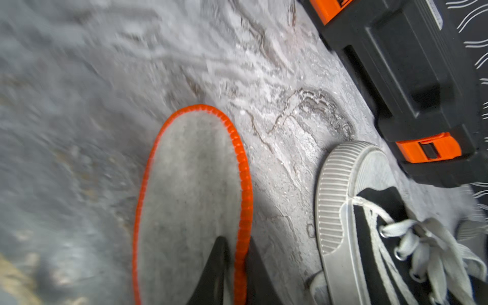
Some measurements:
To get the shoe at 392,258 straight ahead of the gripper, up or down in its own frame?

down

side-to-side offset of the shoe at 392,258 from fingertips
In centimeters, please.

12.5 to the right

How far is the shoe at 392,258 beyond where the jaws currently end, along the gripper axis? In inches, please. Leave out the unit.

1.0

